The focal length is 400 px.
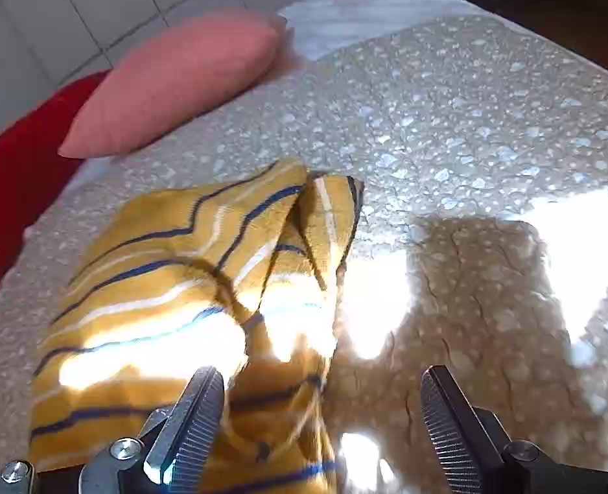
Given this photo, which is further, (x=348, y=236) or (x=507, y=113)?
(x=507, y=113)

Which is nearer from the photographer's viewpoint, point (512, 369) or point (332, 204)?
point (512, 369)

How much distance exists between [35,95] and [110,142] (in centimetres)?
190.5

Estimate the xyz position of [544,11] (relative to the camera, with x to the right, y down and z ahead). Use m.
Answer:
(1.436, -1.462, 1.784)

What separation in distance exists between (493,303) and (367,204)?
0.122m

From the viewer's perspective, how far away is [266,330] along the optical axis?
184mm

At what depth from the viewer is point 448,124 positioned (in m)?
0.305

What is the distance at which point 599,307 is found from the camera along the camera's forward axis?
0.493ft

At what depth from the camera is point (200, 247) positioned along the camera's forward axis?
0.696 ft

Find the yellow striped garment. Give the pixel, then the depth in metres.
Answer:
(198, 326), 0.166 metres

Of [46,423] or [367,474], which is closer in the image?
[367,474]

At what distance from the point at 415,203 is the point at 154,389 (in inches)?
7.64

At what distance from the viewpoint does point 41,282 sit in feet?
1.519

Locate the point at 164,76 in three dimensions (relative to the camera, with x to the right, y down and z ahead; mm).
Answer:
(-212, -261, 542)

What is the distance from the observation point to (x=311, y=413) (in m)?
0.163

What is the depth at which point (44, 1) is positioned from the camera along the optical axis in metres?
1.594

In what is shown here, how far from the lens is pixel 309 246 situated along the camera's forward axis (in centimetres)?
23.3

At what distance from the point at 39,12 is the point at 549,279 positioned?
8.572 feet
